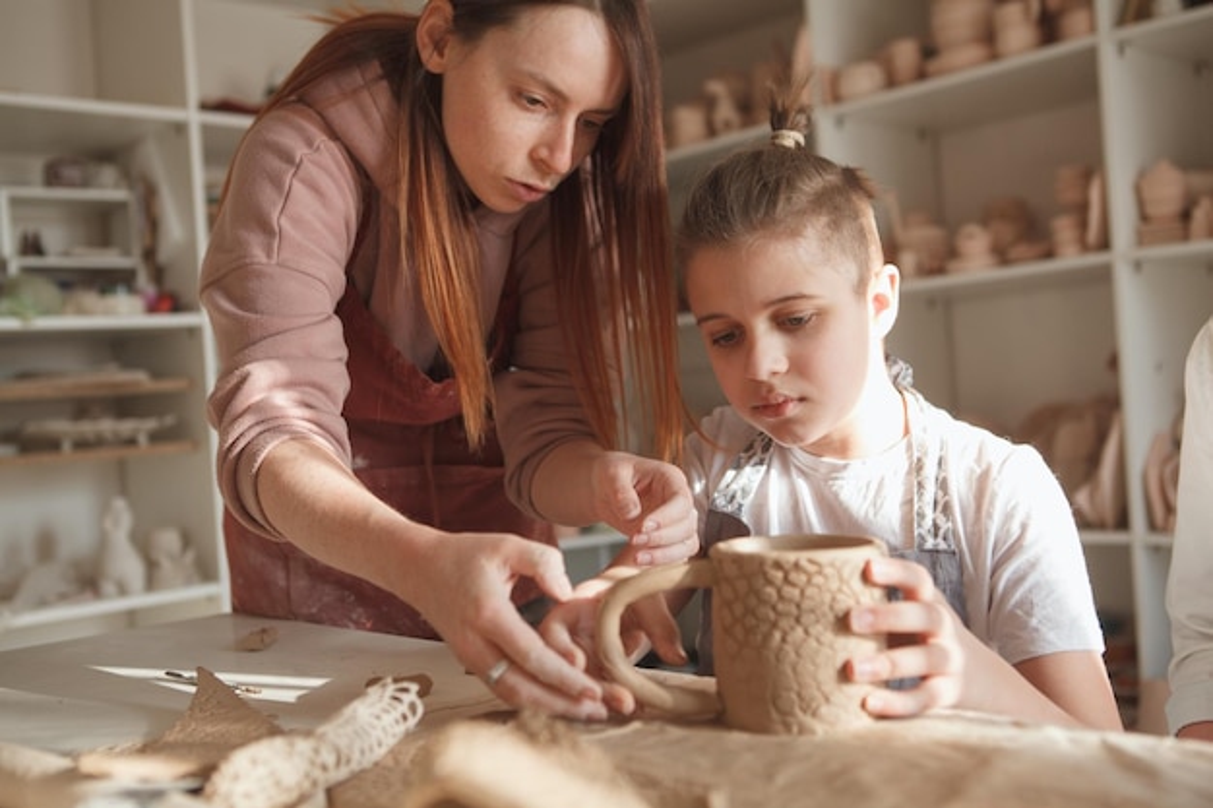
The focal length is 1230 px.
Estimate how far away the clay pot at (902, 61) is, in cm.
286.9
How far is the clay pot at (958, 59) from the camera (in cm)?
274.4
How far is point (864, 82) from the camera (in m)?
2.900
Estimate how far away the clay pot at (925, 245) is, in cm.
291.6
